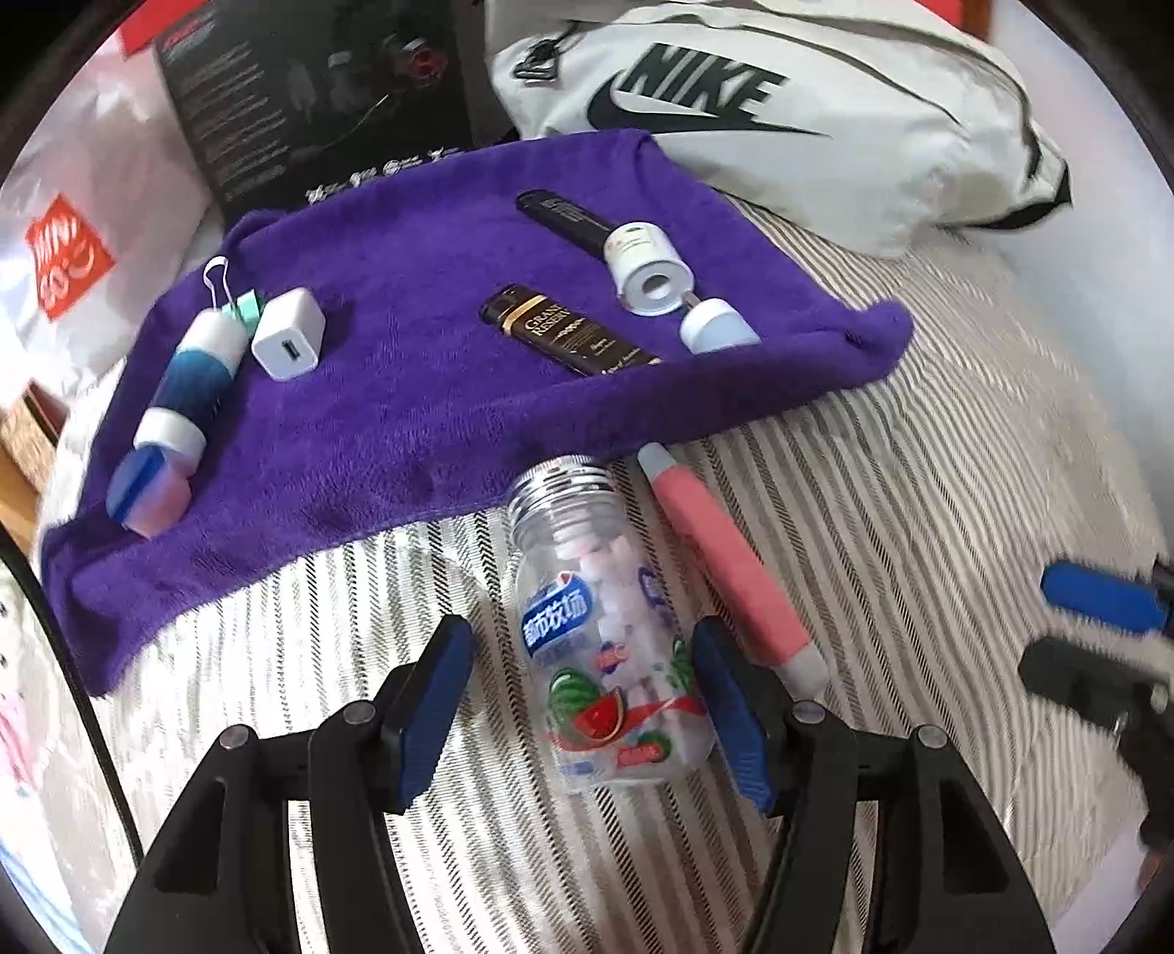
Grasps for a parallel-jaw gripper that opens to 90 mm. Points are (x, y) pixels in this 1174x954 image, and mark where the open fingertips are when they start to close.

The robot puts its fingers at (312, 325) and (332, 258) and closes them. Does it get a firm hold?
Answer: No

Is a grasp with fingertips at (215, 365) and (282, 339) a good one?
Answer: No

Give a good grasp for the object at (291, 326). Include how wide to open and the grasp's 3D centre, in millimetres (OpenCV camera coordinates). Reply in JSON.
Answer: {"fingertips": [[244, 404], [347, 292]], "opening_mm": 73, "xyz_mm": [-130, -76, 166]}

